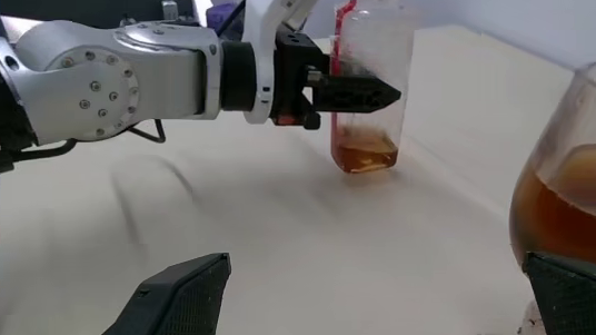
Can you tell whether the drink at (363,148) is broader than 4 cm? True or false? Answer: True.
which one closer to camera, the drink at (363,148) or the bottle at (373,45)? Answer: The bottle.
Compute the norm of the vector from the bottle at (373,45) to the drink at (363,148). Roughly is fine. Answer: 9 cm.
